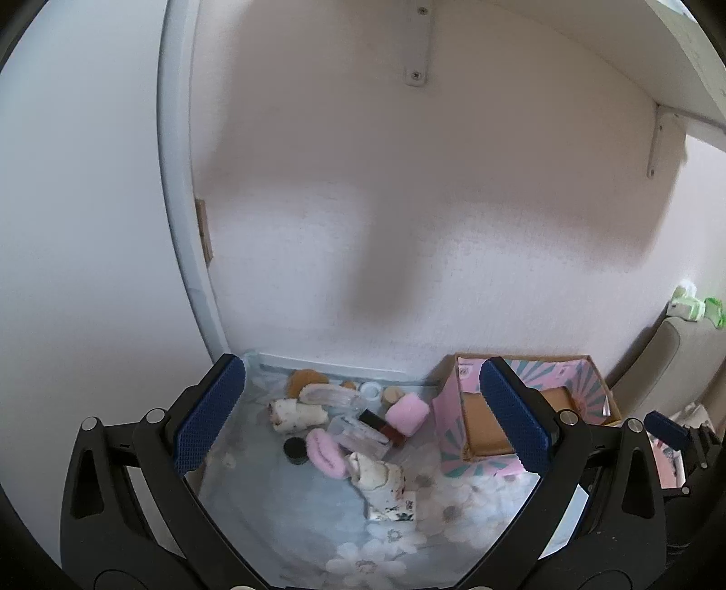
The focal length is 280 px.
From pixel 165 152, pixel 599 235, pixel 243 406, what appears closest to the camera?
pixel 165 152

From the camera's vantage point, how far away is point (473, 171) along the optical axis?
0.273m

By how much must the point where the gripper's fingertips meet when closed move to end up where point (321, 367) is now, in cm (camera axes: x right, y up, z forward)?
(-6.9, -9.2, 33.4)

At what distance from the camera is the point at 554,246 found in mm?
314

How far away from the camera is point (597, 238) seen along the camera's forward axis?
299mm

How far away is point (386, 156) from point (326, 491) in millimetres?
453

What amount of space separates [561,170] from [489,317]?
23.4cm

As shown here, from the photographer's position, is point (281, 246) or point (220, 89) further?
point (281, 246)

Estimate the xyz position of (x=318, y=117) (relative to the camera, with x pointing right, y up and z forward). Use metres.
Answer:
(-0.045, 0.184, 0.248)

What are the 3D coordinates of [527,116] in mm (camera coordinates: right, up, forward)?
(185, 198, 226)

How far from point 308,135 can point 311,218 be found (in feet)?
0.323

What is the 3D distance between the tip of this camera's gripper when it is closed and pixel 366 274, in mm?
234

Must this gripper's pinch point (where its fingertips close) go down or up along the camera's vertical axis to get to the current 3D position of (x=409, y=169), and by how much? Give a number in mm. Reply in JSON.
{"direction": "up", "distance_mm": 169}

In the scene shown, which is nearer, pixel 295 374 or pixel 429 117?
pixel 429 117

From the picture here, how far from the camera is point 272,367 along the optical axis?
0.470 meters

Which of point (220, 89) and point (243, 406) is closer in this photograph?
point (220, 89)

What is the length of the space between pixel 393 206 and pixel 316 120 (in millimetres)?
130

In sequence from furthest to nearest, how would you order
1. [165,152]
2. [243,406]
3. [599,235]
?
[243,406] > [599,235] > [165,152]

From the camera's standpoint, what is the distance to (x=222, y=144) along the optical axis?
0.860 ft

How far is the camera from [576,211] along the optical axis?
0.281 meters

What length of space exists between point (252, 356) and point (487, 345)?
1.303 feet

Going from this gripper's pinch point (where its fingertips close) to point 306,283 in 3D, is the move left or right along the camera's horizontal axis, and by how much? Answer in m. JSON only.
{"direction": "left", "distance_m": 0.074}

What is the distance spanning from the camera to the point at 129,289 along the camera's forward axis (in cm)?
20.0

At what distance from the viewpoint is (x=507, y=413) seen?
0.262 ft

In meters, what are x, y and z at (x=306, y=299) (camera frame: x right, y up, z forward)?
(-0.077, -0.008, 0.385)

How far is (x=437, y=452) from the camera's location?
15.25 inches

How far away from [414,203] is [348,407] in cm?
33.3
